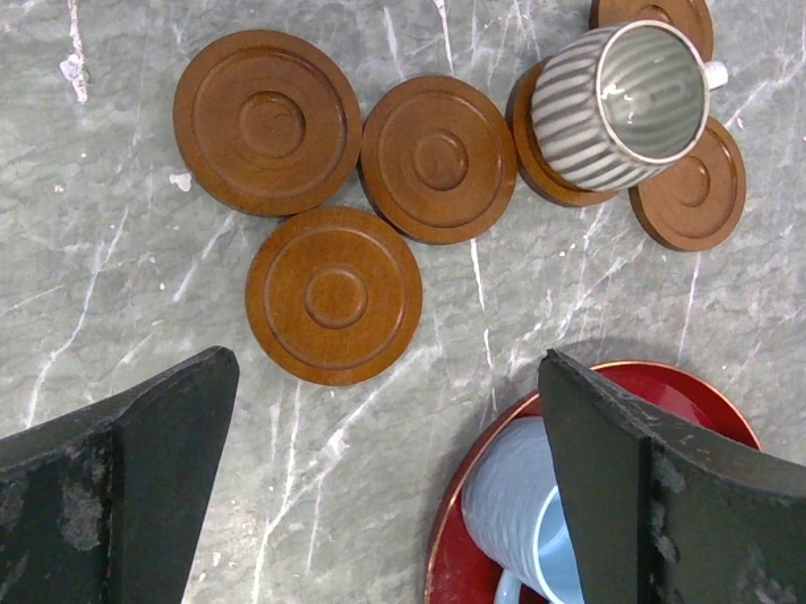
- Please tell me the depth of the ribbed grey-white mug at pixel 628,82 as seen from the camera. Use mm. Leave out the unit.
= 375
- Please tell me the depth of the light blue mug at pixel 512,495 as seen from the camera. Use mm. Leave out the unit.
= 327
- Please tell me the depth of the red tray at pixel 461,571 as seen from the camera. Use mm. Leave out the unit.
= 373
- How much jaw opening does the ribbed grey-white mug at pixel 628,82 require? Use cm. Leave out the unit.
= 9.9
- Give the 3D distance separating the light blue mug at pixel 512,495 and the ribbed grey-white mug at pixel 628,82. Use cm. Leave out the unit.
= 27.4
